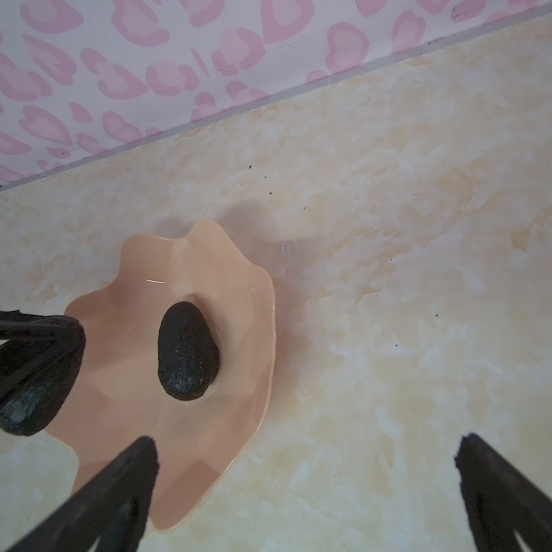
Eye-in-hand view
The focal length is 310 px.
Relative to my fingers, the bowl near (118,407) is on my left.
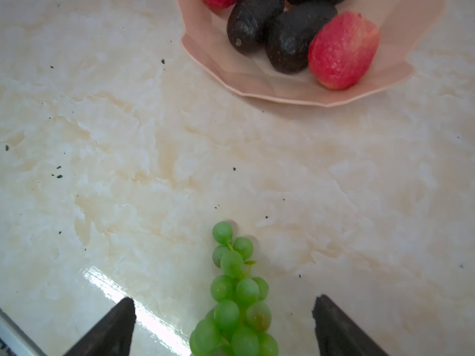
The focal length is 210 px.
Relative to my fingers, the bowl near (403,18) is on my right.
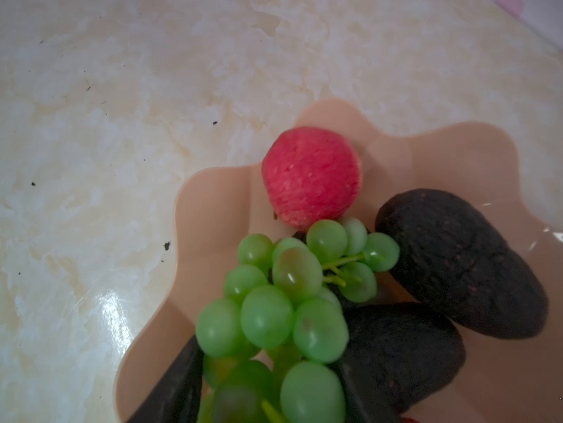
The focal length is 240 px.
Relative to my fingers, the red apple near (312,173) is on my right.
